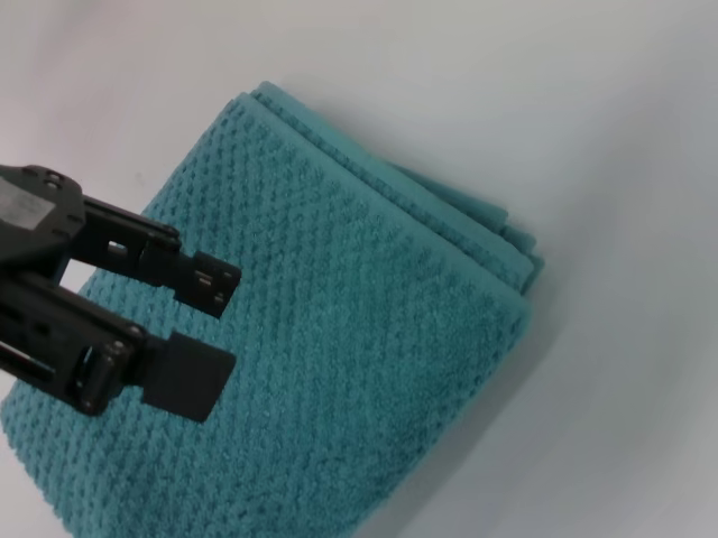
Q: I want to know how far point (x=624, y=86) is from the camera. (Unit: cm)
A: Approx. 27.5 cm
Q: how far away is the towel at (x=360, y=325) from the camera in this shot
(Unit: cm)
A: Approx. 27.6 cm
Q: Roughly how far is the towel at (x=360, y=325) from point (x=504, y=26) in the actual scene? (Unit: cm)
A: Approx. 13.9 cm
